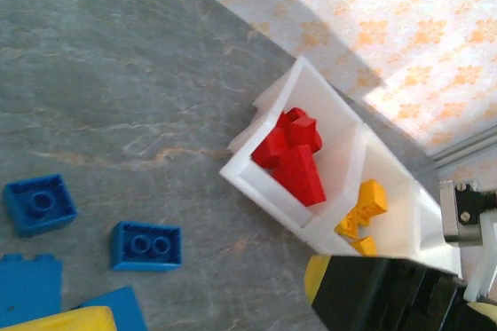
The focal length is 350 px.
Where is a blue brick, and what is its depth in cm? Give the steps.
Pixel: (40, 206)
Endpoints: (32, 179), (47, 231)
Span in pixels = √((47 − 32)² + (231 − 179)²) = 54 px
Real span ≈ 3.5 cm
Distance = focal length × real span ÷ span in pixels = 350 × 3.5 ÷ 54 = 22.7 cm
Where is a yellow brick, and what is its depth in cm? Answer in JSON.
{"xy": [366, 246], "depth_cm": 43.6}
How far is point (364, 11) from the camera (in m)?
0.535
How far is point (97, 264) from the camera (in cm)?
25.3
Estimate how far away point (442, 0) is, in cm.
52.3
